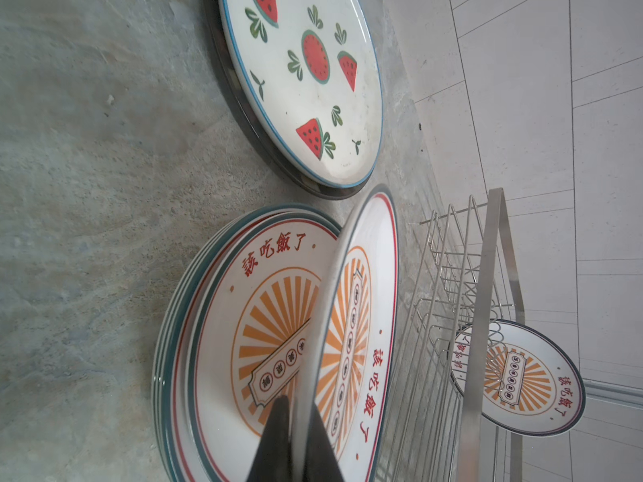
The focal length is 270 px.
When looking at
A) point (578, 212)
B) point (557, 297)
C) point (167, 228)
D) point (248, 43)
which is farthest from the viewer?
point (557, 297)

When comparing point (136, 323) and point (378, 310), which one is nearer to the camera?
point (136, 323)

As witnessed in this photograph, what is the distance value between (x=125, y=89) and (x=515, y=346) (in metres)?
0.637

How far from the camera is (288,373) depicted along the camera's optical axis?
176 mm

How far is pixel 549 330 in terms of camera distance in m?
0.752

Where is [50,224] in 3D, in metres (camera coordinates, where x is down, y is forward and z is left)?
(-0.008, 0.109, 0.124)

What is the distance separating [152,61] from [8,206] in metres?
0.105

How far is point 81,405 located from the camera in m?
0.110

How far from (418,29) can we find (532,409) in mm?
594

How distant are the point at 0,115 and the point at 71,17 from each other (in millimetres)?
60

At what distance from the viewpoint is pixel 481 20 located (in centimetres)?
45.3

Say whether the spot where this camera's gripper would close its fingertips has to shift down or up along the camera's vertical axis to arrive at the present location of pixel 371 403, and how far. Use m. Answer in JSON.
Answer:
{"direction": "down", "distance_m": 0.058}

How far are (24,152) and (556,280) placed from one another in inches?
33.79

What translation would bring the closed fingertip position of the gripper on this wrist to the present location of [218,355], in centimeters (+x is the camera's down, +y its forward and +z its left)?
(0.0, 4.2, 4.2)

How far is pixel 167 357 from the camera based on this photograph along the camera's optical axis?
11.1 centimetres

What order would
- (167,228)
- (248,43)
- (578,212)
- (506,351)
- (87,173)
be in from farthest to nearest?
(578,212)
(506,351)
(248,43)
(167,228)
(87,173)

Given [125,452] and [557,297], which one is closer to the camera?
[125,452]

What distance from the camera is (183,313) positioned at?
0.119m

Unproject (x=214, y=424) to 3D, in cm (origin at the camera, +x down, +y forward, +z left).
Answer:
(8.6, 12.5, 5.4)

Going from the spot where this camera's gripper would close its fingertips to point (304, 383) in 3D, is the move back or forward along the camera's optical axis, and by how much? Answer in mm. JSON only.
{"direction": "back", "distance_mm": 18}

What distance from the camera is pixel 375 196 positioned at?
0.146 metres

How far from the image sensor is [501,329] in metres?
0.531

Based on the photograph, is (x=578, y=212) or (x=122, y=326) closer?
(x=122, y=326)

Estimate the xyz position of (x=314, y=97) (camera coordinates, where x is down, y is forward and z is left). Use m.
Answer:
(-0.118, 0.245, 0.008)

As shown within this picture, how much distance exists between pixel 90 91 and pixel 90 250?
76 millimetres

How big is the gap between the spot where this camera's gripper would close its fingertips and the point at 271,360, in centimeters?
8.2

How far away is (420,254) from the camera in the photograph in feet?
1.590
